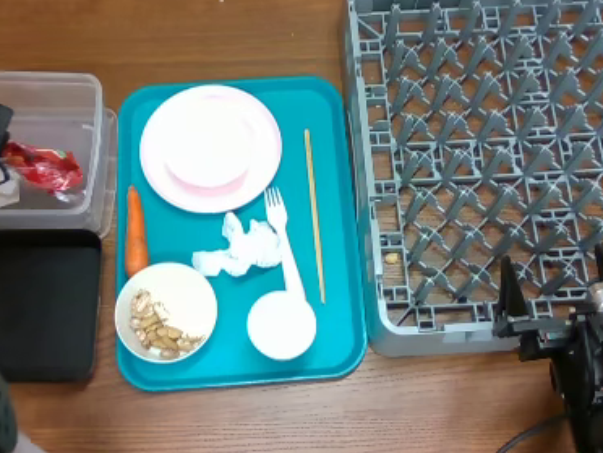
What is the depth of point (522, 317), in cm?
69.2
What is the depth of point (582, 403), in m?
0.674
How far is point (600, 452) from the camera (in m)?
0.652
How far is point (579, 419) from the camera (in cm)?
67.1
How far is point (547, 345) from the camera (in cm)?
68.2
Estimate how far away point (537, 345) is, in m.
0.684
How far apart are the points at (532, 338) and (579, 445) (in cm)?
10.3
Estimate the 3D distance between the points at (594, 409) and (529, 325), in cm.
9.1
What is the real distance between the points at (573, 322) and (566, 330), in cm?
1.0
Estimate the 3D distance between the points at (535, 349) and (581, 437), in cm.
8.5
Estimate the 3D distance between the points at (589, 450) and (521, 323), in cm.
12.4
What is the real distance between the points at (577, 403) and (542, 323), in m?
0.077
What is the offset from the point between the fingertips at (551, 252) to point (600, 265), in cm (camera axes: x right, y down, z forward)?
5.0, 1.3, 0.1
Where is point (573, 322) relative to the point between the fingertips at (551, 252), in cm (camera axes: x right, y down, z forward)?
-0.2, 6.2, -6.2
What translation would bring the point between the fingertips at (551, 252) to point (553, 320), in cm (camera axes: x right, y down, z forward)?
-2.0, 6.0, -6.0
